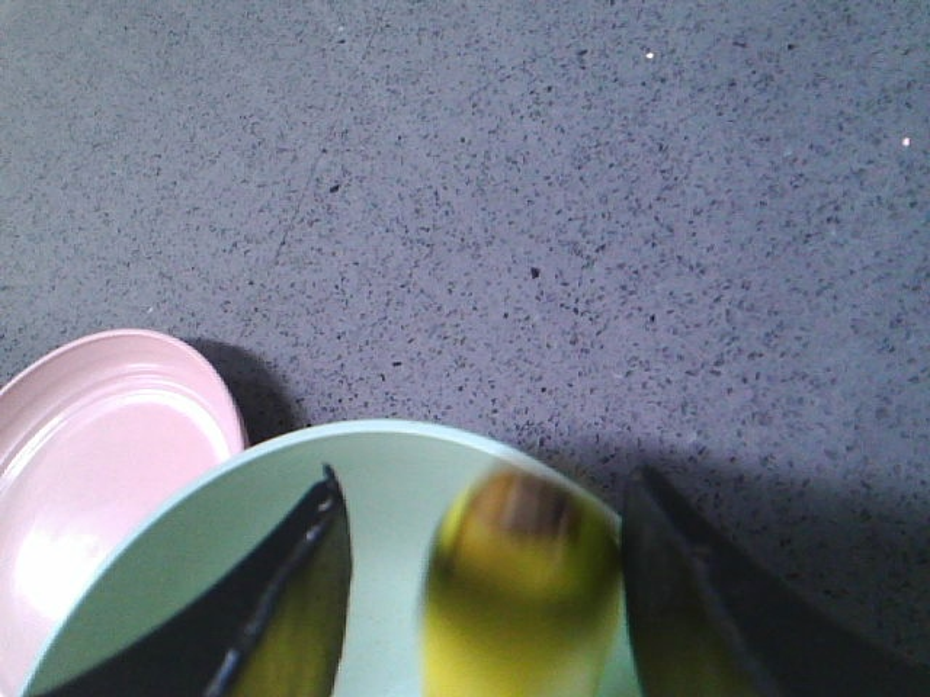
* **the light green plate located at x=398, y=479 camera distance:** 0.200 m.
